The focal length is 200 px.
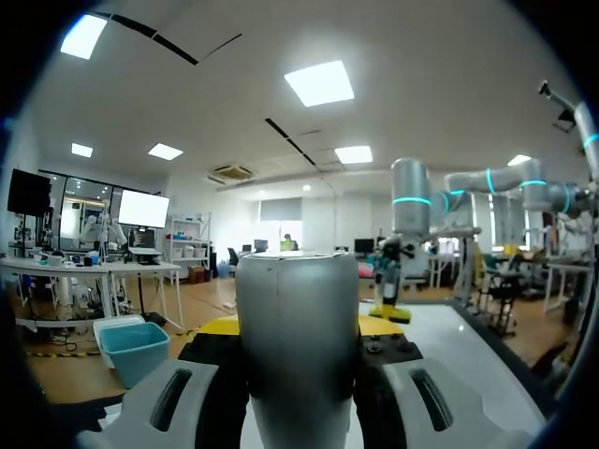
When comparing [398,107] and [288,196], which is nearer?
[398,107]

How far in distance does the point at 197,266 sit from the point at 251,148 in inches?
119.30

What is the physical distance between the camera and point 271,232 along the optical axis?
542.3 centimetres

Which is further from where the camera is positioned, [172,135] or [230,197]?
[230,197]

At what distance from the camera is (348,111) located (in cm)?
213.3

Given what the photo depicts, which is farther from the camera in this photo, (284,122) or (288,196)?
(288,196)

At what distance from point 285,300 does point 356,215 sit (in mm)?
4926

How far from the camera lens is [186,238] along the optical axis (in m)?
4.00

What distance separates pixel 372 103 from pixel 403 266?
89.59 inches

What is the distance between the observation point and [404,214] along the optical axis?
41.6 cm

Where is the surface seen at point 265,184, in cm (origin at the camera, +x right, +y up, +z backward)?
(-95.8, 115.5, -476.1)

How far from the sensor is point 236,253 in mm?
5351

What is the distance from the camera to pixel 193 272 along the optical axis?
3.90m

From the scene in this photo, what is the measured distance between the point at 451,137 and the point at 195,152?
4407mm

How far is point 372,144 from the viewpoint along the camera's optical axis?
2.91m

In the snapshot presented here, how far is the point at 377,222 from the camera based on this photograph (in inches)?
181.57

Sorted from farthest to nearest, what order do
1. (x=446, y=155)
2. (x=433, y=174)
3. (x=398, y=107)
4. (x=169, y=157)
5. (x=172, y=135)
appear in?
(x=433, y=174)
(x=169, y=157)
(x=446, y=155)
(x=172, y=135)
(x=398, y=107)

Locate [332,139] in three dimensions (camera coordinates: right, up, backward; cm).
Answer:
(45.2, 144.6, -287.7)

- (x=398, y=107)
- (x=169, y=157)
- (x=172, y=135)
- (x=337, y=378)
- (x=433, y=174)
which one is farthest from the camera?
(x=433, y=174)

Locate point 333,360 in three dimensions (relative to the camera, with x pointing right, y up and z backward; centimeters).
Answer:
(1.1, -5.0, -6.5)

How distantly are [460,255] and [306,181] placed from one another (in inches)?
142.36

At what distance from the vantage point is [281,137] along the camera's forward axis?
285.0 cm

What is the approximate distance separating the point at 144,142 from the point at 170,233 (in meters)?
2.17
